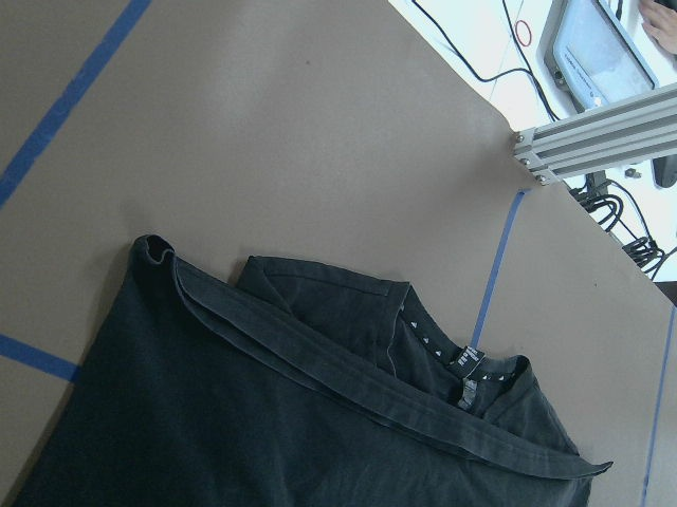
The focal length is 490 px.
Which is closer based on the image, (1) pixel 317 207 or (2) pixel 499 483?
(1) pixel 317 207

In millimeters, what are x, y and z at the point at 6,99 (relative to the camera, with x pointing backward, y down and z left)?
(-280, -90, 190)

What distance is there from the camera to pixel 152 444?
0.992ft

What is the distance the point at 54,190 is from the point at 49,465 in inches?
6.15

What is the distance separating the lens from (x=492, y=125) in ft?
1.734

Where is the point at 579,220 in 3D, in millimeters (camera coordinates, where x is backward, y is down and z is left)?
(-612, -45, -299)

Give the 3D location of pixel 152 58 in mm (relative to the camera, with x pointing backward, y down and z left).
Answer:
(-330, -133, 125)

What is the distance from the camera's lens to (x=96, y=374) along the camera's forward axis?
0.290 m

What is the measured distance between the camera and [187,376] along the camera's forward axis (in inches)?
12.57

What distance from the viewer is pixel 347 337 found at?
39.5 cm

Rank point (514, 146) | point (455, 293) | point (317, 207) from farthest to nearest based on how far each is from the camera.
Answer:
point (514, 146) > point (455, 293) > point (317, 207)

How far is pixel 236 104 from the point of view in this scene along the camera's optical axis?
362 mm

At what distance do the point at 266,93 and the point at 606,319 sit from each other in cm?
51.7

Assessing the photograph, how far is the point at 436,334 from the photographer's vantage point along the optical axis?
0.453 m

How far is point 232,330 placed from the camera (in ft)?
1.092

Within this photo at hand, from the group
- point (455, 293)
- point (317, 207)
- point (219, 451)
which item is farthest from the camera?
point (455, 293)

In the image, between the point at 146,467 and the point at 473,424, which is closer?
the point at 146,467

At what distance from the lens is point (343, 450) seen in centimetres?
38.3

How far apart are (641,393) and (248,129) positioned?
24.98 inches

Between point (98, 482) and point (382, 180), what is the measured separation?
306 millimetres

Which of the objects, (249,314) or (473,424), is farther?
(473,424)

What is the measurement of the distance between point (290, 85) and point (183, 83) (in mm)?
86

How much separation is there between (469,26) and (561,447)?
0.558 meters
